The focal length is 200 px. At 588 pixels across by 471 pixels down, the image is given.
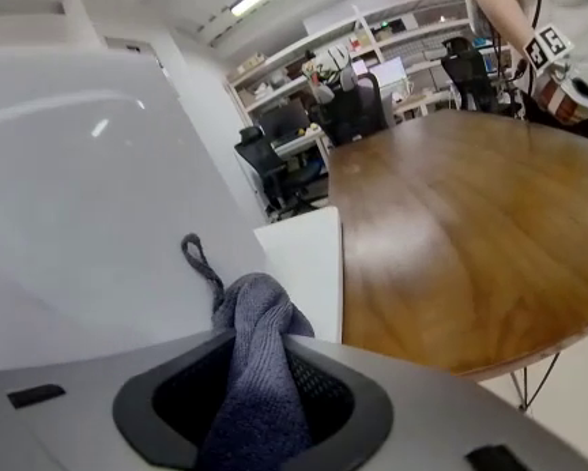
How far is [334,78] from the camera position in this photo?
1040mm

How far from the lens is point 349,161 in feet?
2.195

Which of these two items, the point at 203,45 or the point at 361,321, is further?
the point at 203,45

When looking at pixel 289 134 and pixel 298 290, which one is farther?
pixel 289 134

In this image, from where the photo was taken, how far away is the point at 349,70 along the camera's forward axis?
99.0 centimetres

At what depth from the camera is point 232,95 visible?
8.175 ft

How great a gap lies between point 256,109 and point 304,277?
326.8 cm

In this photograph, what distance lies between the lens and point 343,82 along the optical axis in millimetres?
1033

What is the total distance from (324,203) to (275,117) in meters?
1.359

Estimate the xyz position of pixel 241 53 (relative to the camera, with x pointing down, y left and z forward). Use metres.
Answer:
(-3.066, 0.761, 2.650)

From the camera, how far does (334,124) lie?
4.510 ft

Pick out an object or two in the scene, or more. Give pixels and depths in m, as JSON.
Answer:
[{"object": "blue-grey cloth", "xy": [256, 343], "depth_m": 0.092}]

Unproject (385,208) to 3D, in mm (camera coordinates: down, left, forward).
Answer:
(-44, -158, 344)

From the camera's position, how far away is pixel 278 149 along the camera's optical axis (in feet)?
7.977

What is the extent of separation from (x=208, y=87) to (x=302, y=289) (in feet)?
9.217

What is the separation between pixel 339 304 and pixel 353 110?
144.5 centimetres

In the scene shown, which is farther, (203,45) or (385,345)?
(203,45)

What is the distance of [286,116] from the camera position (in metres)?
2.470
